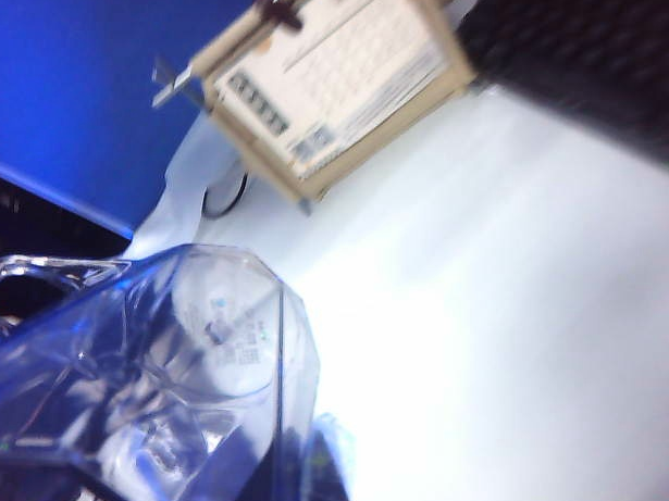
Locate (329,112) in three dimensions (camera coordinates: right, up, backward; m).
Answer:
(-0.005, 0.116, -0.413)

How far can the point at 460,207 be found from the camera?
1.254 ft

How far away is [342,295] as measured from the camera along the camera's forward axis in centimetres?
41.2

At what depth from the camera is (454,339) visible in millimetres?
344

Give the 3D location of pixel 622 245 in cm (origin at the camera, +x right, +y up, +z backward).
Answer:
(18.1, 0.3, -30.8)

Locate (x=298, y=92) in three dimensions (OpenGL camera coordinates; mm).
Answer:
(-29, 128, -402)

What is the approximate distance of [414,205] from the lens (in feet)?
1.333

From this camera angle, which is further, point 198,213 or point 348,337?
point 198,213

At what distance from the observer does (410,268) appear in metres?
0.385

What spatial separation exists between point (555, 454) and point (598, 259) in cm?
12.3

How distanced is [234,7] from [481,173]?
0.335 metres

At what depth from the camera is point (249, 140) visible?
42.3 centimetres

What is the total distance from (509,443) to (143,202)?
1.562 feet

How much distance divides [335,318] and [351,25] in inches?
9.03

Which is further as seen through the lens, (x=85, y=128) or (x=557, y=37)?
(x=85, y=128)

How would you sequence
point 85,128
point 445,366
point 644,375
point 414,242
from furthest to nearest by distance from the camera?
point 85,128 → point 414,242 → point 445,366 → point 644,375

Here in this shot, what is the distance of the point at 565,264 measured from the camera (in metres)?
0.322

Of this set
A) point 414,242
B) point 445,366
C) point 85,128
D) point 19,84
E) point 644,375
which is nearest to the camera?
point 644,375

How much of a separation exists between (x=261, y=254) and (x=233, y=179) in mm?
106

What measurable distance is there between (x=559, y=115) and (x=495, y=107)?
0.174ft

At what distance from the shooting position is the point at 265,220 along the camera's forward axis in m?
0.500

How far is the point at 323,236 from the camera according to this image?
0.449 meters
